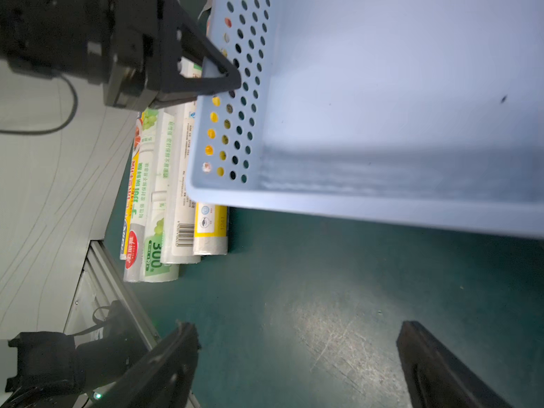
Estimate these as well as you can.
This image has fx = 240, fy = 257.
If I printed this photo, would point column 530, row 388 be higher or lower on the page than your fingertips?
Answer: Point column 530, row 388 is lower in the photo.
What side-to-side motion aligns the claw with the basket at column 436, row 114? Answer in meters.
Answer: Best guess: 0.111 m to the right.
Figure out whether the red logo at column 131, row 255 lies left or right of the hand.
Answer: The answer is left.
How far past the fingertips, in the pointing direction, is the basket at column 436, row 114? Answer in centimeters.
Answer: 13.9 cm ahead.
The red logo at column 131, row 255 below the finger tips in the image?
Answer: No.
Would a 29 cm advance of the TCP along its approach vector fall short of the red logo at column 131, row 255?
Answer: No.
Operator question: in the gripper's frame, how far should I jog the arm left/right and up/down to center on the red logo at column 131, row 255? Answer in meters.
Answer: The gripper should go 0.235 m to the left and 0.123 m down.
